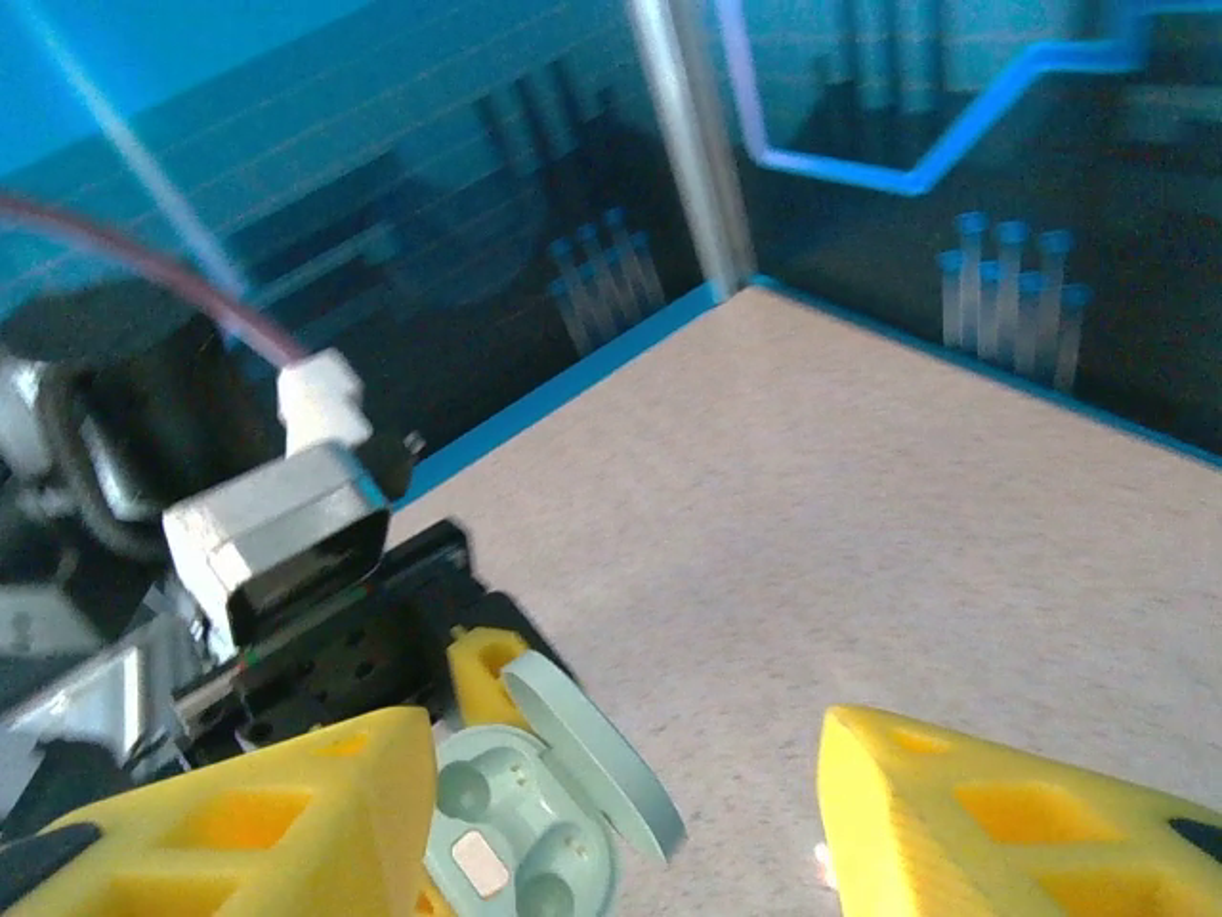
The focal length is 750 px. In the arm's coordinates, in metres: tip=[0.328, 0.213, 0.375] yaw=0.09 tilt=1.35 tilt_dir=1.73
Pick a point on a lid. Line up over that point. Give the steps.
Lid: at (600, 759)
Spot straight below the gripper: below the picture
Gap right in the picture ≈ -0.025 m
Gap up in the picture ≈ 0.034 m
Picture right, in the arm's axes = (cos(yaw), sin(yaw)) = (cos(0.09), sin(0.09)) = (0.996, 0.090)
Picture up, in the arm's axes = (-sin(yaw), cos(yaw)) = (-0.090, 0.996)
Move = gap right × picture right + gap up × picture up = -0.025 × (0.996, 0.090) + 0.034 × (-0.090, 0.996) = (-0.028, 0.032) m
Goal = tip + move = (0.328, 0.213) + (-0.028, 0.032) = (0.300, 0.245) m
Length of the move = √((-0.028)² + 0.032²) = 0.043 m
Lined up to begin with (within 0.02 m)? 0.043 ≥ 0.02, so no
